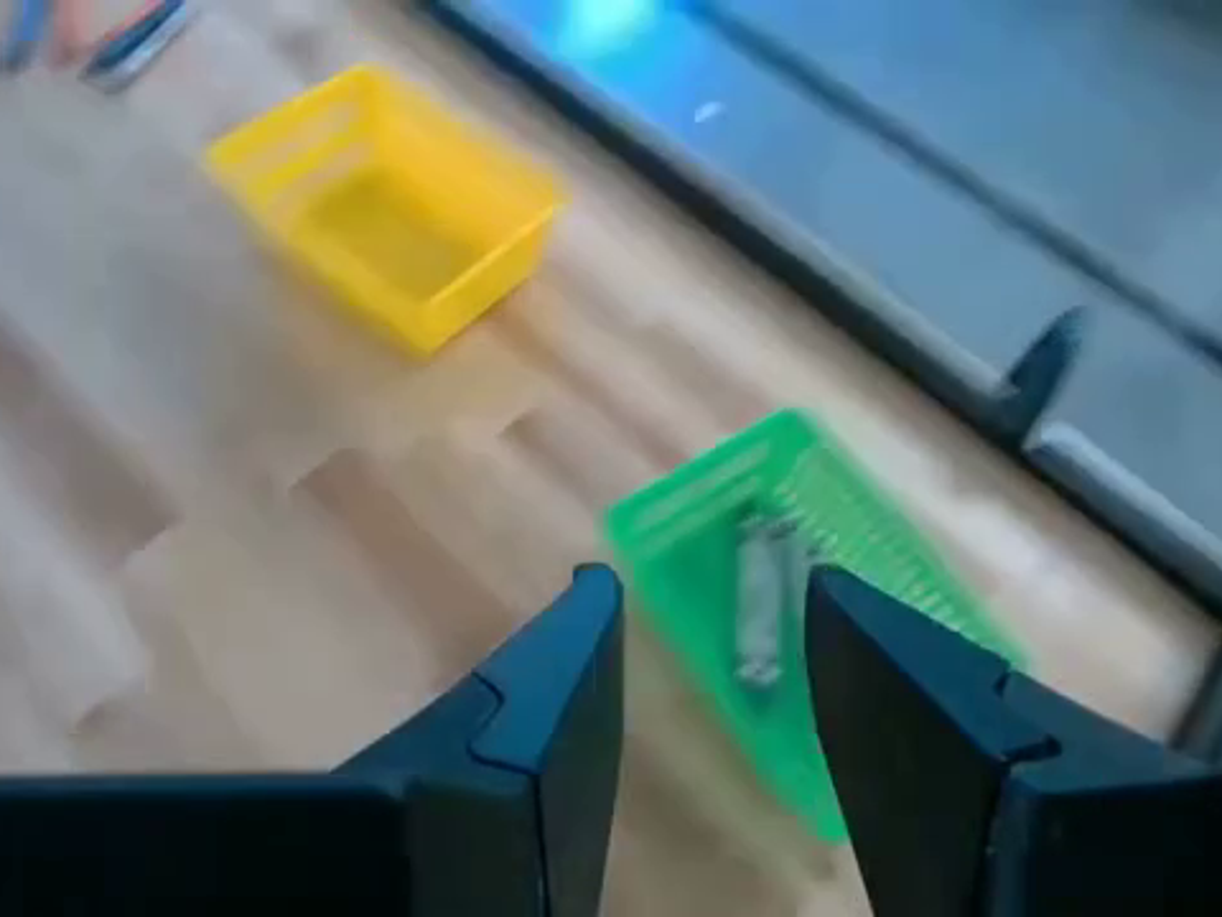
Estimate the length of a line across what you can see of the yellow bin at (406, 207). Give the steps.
True size ≈ 15.5 cm
Edge pixels: (272, 110), (512, 286)
Apparent size = √((512 - 272)² + (286 - 110)²) = 298 px
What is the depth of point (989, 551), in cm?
41.8
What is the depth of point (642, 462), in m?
0.419
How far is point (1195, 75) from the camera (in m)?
2.232
